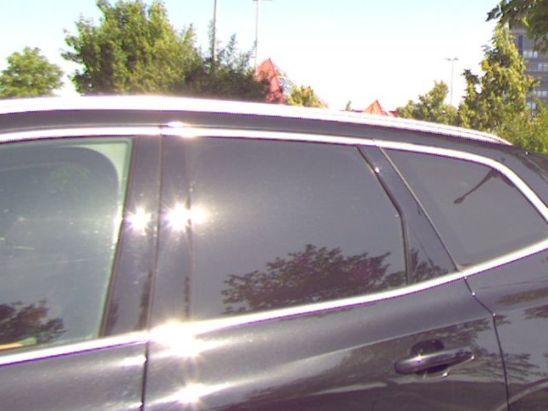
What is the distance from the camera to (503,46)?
27621mm

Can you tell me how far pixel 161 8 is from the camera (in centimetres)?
3629

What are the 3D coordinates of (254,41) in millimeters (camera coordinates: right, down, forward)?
(-313, -2957, 16005)

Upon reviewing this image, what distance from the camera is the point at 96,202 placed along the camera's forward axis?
7.00ft

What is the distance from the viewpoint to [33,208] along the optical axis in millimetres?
2776

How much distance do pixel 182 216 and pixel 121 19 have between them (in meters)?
35.5

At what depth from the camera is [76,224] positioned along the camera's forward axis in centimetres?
223

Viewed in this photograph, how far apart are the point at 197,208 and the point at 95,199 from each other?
33 cm

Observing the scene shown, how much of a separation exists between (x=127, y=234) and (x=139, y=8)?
114ft

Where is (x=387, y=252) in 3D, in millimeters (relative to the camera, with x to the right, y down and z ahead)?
(518, 201, 3779)

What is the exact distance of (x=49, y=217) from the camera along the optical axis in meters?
2.70

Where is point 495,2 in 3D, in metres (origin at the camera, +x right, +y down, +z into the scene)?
(2.43, -2.17, 8.97)

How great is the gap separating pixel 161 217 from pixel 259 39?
1432 cm

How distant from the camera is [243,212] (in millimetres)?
1968

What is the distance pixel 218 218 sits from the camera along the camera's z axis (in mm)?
2088

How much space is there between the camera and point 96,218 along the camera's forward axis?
221cm
